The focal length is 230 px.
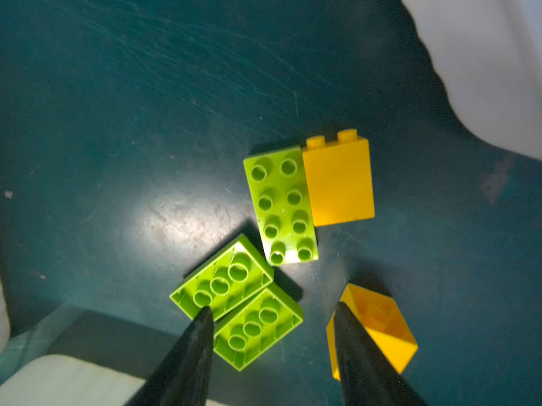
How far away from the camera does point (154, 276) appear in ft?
0.538

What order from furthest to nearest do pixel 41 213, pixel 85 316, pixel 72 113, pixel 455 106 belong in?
pixel 85 316 > pixel 41 213 > pixel 72 113 > pixel 455 106

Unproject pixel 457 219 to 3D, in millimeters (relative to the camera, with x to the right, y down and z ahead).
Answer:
(105, 9, 131)

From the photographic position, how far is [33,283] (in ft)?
0.577

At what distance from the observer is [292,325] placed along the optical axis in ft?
0.494

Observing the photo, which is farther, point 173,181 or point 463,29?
point 173,181

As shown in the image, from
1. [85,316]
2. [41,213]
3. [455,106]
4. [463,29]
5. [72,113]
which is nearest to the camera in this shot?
[463,29]

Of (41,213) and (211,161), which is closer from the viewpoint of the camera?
(211,161)

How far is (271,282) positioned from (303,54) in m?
0.124

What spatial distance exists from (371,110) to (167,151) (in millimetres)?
116

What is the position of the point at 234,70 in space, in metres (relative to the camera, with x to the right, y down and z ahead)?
(-0.019, -0.065, 0.114)

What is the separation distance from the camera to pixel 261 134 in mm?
124

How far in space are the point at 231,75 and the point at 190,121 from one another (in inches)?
1.30

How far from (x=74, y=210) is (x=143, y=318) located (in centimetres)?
8.9

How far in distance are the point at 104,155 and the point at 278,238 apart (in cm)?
11.7

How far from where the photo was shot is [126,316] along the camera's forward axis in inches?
7.03

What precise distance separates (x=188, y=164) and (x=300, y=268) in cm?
9.4

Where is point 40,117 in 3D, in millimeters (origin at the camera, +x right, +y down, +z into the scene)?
(-139, -48, 132)

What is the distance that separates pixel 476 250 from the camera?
136 millimetres

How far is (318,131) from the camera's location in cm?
12.1

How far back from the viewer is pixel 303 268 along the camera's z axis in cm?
15.1

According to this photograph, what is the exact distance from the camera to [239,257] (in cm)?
14.2
